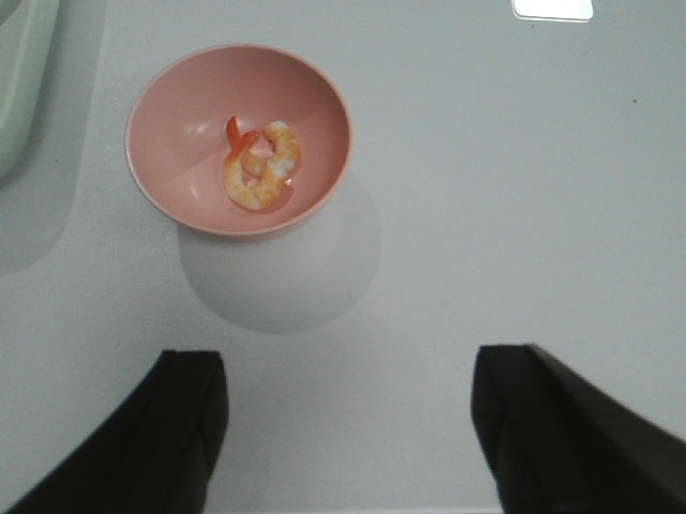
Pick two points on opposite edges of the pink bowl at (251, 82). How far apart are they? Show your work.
Actual size ~ 13.2 cm
Edges: (127, 120), (348, 160)
Size in pixels = sqrt((348 - 127)**2 + (160 - 120)**2) = 225 px
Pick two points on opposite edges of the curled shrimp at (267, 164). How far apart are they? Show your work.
Actual size ~ 4.7 cm
Edges: (226, 163), (295, 166)
Size in pixels = sqrt((295 - 226)**2 + (166 - 163)**2) = 69 px
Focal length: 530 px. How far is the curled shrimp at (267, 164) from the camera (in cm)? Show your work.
Distance = focal length * actual size / size in pixels = 530 * 4.7 / 69 = 36.1 cm
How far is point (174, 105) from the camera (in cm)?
34.2
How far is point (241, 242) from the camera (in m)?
0.32
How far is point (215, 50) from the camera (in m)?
0.34
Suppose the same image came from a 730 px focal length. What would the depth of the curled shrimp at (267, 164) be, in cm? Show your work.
Distance = focal length * actual size / size in pixels = 730 * 4.7 / 69 = 49.7 cm
